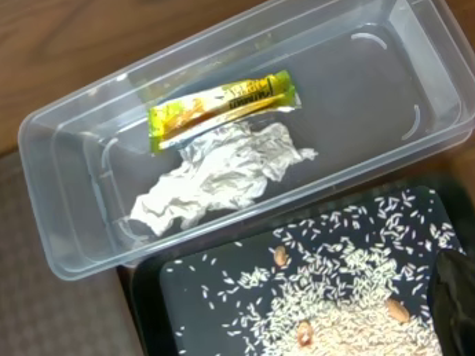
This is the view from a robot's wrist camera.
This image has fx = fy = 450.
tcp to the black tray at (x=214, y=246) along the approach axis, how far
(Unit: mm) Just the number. 243
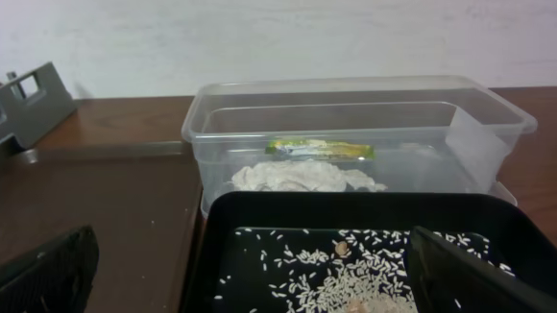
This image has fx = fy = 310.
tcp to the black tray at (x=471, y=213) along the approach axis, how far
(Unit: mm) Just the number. 163
